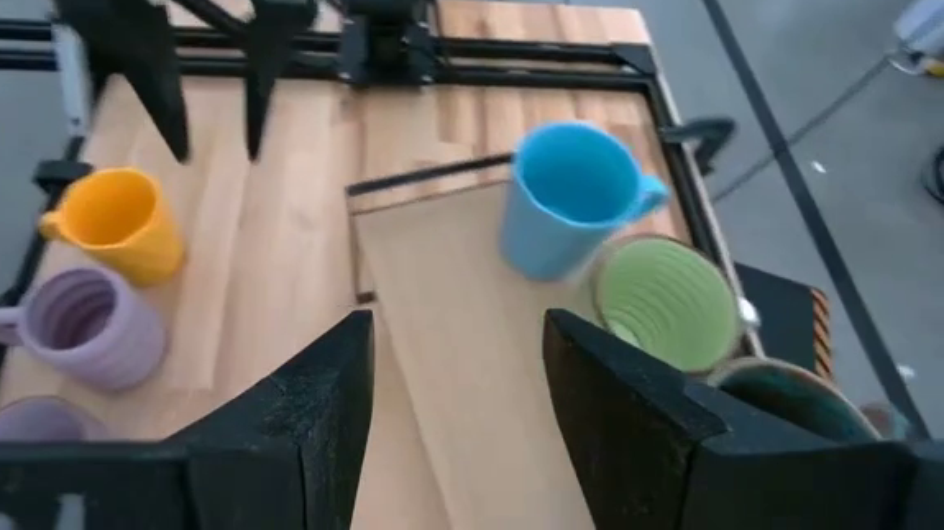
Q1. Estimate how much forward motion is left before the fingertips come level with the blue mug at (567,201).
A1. 30 centimeters

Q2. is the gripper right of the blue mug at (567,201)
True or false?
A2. false

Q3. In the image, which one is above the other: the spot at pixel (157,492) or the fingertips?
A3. the fingertips

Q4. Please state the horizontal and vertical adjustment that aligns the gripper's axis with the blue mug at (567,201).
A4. right: 11 centimeters, down: 6 centimeters

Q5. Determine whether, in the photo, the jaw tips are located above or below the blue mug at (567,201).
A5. below

